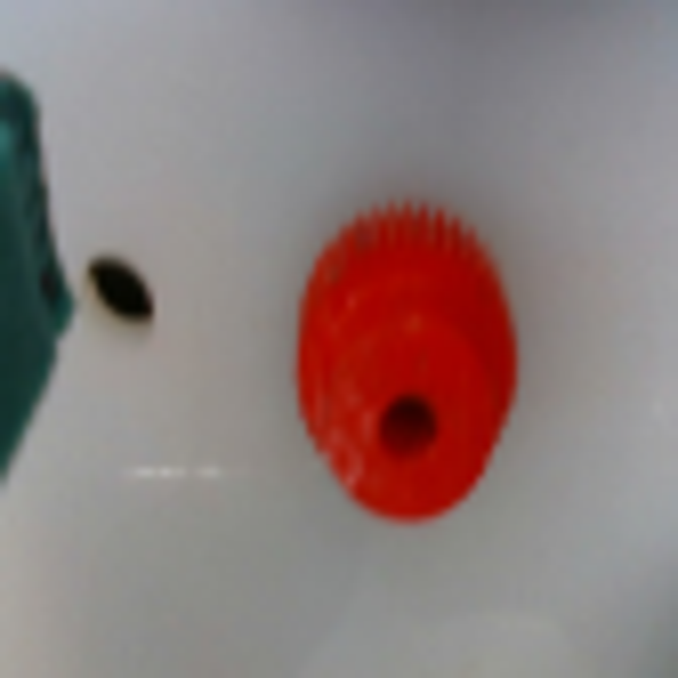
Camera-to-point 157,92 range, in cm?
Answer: 19.7 cm
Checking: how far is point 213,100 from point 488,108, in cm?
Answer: 9.3 cm
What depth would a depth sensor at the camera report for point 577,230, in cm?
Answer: 20.7 cm
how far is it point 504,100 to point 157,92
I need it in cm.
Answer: 11.8 cm
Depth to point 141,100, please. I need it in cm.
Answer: 19.7 cm
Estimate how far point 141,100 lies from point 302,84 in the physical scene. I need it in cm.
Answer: 5.7 cm
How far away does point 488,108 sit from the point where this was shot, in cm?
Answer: 19.4 cm
